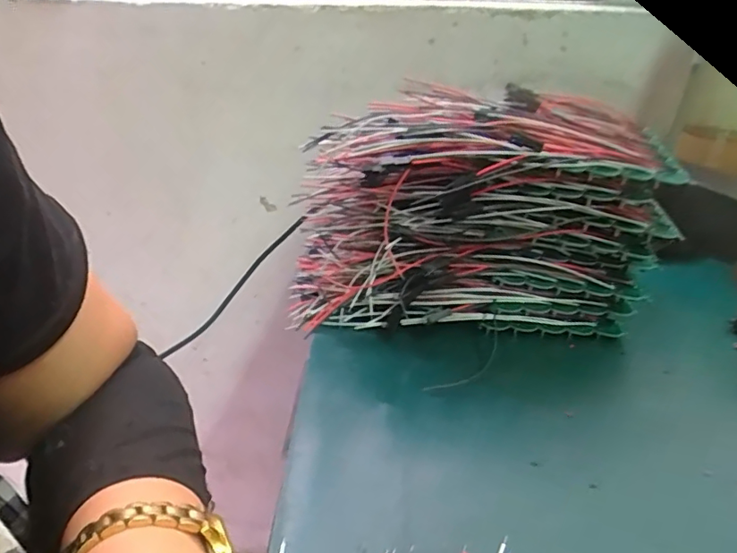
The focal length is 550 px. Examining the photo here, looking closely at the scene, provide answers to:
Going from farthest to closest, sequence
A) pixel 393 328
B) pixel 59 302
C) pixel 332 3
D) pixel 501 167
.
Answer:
pixel 332 3 > pixel 393 328 > pixel 501 167 > pixel 59 302

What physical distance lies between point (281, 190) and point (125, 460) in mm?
459

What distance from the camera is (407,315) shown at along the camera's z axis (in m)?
0.364

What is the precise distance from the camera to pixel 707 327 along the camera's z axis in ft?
1.210

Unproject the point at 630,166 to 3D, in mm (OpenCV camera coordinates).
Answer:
(143, -60, 299)

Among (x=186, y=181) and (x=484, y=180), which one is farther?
(x=186, y=181)

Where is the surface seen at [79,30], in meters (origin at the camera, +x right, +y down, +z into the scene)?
(-0.298, -0.253, 0.564)

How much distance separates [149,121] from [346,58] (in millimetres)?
224

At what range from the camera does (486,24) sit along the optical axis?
546 millimetres

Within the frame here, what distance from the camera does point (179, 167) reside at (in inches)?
24.23

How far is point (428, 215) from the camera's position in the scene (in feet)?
1.133

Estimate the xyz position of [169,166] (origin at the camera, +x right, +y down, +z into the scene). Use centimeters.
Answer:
(-22.3, -12.3, 61.3)

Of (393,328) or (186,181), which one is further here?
(186,181)

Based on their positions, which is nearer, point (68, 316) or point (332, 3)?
point (68, 316)

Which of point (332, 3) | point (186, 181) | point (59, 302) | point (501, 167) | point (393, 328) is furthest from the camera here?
point (186, 181)

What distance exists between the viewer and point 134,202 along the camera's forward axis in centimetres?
64.0

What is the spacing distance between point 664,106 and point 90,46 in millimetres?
610

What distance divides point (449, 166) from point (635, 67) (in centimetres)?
31.7

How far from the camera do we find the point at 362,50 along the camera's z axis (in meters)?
0.564

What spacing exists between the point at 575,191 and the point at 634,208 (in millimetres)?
35

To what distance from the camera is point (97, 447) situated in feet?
0.741

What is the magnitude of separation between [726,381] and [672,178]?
12.8 cm

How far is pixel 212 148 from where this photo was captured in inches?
24.22
